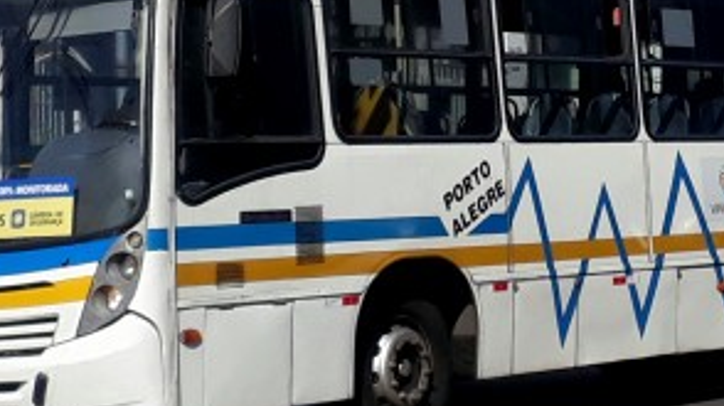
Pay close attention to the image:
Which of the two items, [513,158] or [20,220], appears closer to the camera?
[20,220]

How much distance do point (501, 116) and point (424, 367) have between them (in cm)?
176

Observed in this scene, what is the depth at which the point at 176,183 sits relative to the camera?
11.2 m

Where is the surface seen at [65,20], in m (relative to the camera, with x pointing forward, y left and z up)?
(11.51, 1.67, 1.02)

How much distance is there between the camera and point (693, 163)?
1488 cm

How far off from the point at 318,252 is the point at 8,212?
1.89 metres

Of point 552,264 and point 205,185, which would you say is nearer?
point 205,185

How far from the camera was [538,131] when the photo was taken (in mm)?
13642

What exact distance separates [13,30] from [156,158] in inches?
48.5

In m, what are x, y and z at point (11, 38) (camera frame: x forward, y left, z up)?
(11.64, 1.99, 0.94)

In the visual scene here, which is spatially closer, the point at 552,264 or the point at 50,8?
the point at 50,8

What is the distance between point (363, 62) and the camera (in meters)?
12.5

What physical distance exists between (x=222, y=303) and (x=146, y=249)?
64 centimetres

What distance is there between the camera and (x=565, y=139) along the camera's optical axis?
13.9 meters

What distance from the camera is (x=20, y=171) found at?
1140 centimetres

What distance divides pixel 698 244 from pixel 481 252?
94.1 inches

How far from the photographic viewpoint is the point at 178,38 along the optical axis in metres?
11.3

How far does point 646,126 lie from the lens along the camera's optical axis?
1451cm

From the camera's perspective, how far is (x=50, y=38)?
37.8 ft

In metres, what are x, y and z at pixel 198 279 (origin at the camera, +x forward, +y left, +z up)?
(11.32, 0.91, -0.42)

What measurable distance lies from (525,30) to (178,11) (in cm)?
312
